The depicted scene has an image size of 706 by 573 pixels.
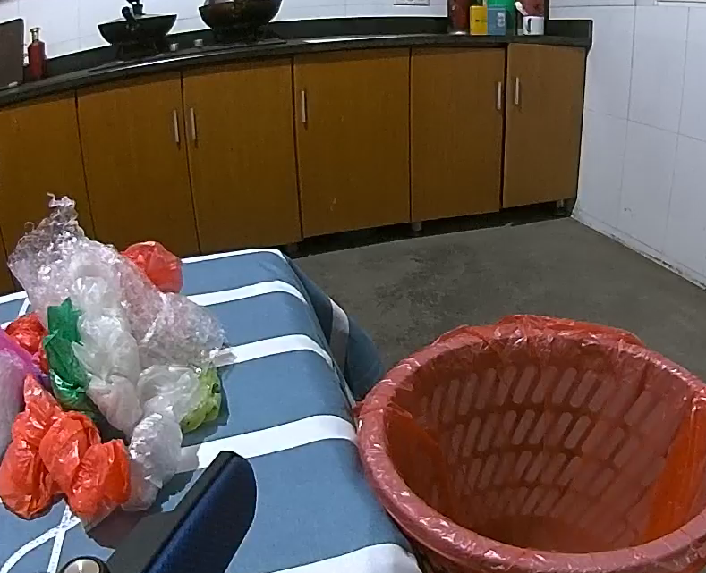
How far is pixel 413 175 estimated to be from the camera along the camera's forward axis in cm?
201.6

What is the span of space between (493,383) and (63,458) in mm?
371

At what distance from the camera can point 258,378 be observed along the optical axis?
461 millimetres

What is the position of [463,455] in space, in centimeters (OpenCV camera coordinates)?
(10.2, 16.3, 50.4)

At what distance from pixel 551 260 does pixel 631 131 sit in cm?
58.3

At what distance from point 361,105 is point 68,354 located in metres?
1.654

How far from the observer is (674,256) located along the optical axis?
168.6 centimetres

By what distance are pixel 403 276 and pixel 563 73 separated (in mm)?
1054

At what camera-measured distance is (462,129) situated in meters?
1.982

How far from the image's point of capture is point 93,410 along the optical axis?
389 millimetres

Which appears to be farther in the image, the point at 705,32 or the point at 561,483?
the point at 705,32

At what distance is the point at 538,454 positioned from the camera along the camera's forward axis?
20.35 inches

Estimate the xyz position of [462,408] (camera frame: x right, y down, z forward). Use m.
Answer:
(0.097, 0.111, 0.488)

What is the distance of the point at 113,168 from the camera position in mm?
1742

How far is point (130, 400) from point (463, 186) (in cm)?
186.4

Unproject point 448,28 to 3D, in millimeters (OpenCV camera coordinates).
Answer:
(389, -1189, 2314)

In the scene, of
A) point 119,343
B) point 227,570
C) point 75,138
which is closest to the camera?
point 227,570

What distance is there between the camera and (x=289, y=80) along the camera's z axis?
1777 mm

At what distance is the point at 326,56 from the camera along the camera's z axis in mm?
1773

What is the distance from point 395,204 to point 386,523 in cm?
180.1

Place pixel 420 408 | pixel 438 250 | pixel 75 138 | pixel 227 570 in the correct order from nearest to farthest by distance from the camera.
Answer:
pixel 227 570, pixel 420 408, pixel 75 138, pixel 438 250

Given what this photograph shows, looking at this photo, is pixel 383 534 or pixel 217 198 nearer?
pixel 383 534
